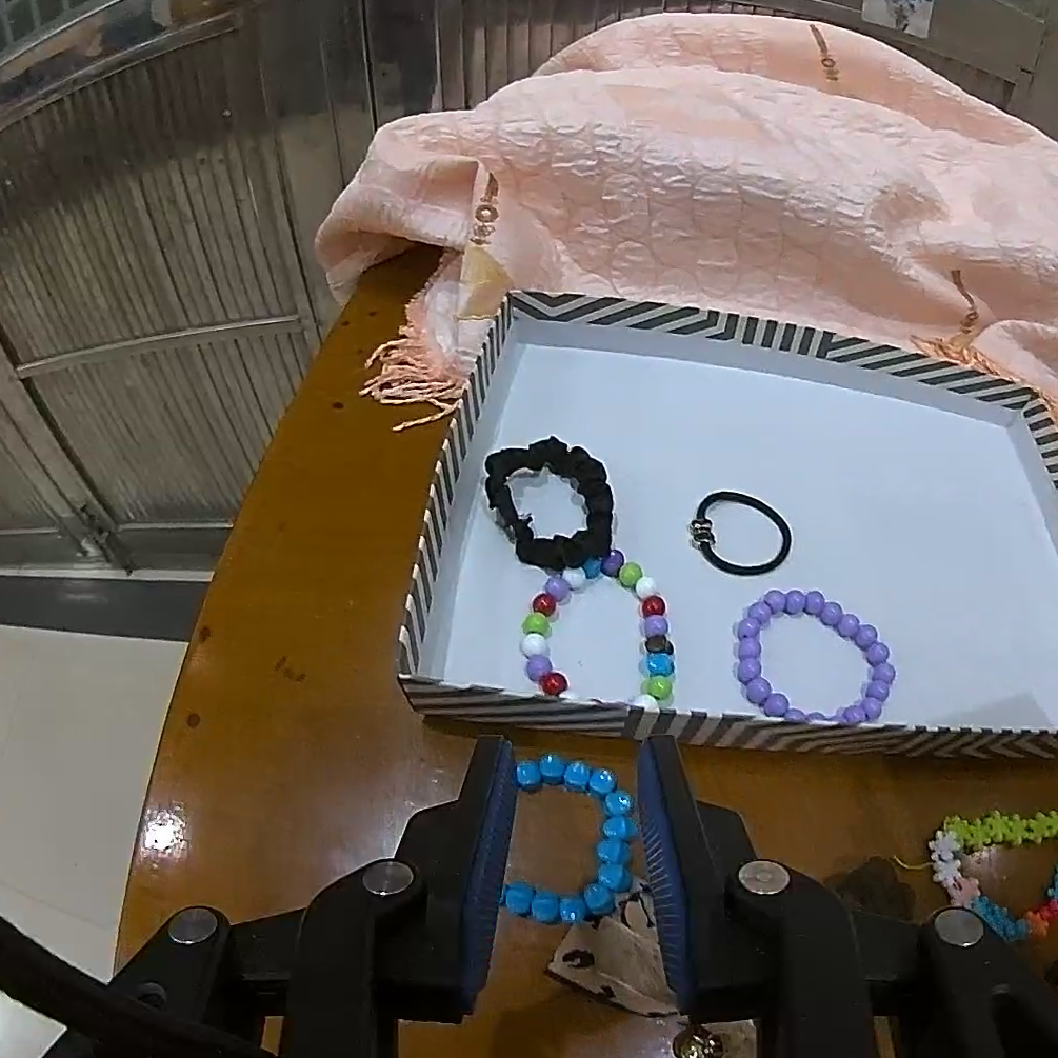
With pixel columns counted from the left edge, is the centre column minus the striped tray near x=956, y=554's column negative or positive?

negative

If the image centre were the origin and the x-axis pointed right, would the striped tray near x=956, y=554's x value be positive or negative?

positive

